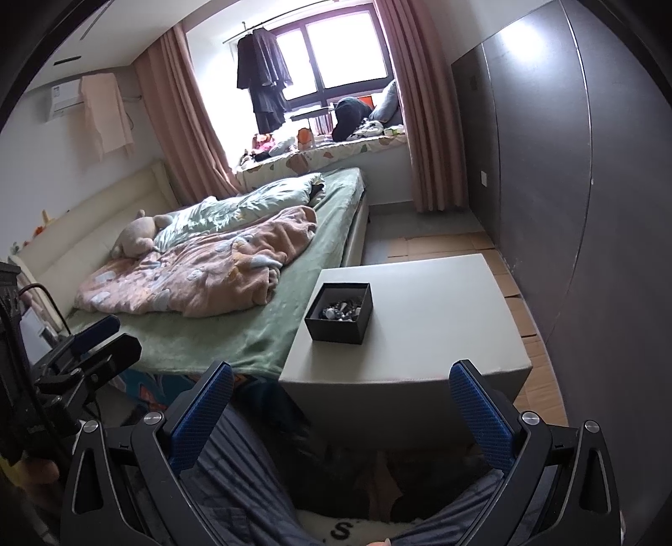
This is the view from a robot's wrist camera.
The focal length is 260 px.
Prompt: Give me the range from the camera to the point at column 441, row 196. Round it.
Response: 172 cm

Prompt: Please report the distance between the lens and the table at column 421, row 319. Round it.
Response: 48 cm

Prompt: Estimate the distance from the camera to the point at column 319, row 234. Round it.
Response: 90 cm

